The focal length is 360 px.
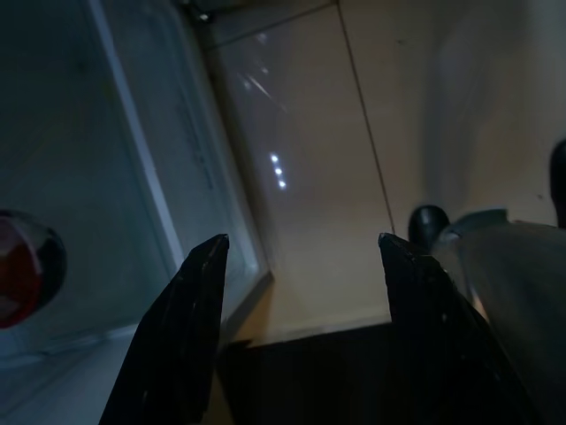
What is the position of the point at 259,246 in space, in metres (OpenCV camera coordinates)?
(-0.047, 0.065, 0.643)

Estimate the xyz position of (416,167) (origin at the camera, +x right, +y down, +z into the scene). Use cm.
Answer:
(22.9, -7.4, 62.9)

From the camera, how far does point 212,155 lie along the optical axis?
56.4cm

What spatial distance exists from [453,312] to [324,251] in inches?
23.30

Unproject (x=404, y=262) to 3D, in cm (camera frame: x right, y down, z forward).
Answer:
(3.0, 1.3, 9.2)

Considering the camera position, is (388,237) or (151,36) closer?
(388,237)

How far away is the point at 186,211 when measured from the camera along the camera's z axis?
17.13 inches

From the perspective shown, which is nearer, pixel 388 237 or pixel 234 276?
pixel 388 237

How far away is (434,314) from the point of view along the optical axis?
2.94 inches

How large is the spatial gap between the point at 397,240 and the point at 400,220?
0.561 m

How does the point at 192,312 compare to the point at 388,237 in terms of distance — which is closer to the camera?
the point at 192,312

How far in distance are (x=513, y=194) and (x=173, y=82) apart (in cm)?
57.8

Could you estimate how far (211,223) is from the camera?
0.496 m

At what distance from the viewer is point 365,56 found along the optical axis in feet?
2.044

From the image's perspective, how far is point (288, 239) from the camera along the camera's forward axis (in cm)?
66.9

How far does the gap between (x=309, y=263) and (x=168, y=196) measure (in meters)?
0.338

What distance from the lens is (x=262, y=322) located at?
68.5 cm

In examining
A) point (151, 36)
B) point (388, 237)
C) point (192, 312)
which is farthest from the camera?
point (151, 36)

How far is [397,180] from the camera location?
0.635m

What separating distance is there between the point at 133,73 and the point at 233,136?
275 millimetres

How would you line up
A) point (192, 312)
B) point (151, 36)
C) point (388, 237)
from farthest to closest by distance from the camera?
1. point (151, 36)
2. point (388, 237)
3. point (192, 312)

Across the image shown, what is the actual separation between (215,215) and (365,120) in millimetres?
316

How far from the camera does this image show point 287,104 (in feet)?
2.133
